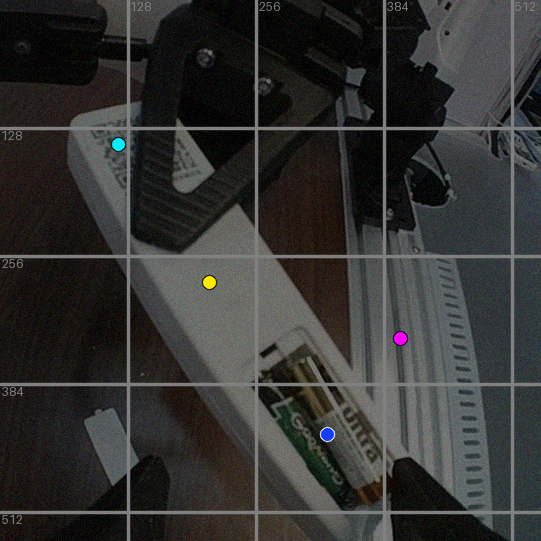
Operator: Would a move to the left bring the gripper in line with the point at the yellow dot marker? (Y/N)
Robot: Y
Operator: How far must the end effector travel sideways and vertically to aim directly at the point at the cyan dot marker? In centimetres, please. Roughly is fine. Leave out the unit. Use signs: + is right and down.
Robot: [-5, -8]
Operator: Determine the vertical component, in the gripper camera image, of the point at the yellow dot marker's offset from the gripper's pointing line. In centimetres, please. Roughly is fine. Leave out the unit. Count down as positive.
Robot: -5
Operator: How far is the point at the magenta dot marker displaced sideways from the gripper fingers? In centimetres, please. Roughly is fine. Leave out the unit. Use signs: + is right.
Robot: +11
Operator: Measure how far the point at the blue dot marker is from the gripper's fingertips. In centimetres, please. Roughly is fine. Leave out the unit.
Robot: 2
